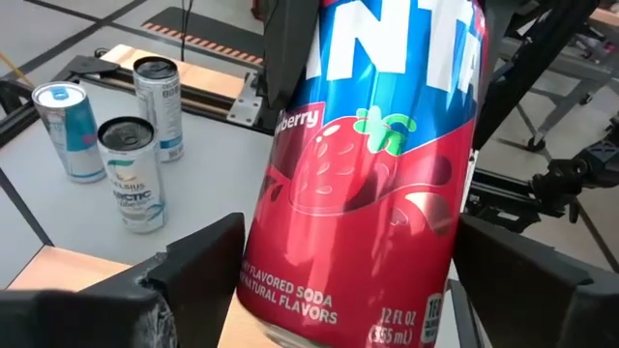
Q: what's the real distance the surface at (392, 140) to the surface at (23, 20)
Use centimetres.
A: In the real scene, the surface at (392, 140) and the surface at (23, 20) are separated by 312.1 cm, point to point.
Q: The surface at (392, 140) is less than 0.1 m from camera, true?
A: Yes
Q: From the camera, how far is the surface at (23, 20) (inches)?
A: In this image, the depth of the surface at (23, 20) is roughly 85.8 in.
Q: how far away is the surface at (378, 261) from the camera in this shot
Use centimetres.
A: The depth of the surface at (378, 261) is 7.7 cm.
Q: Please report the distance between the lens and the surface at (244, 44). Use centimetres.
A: The surface at (244, 44) lies at roughly 267.1 cm from the camera.
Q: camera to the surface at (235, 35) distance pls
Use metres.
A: Measured from the camera, the surface at (235, 35) is 2.755 m away.
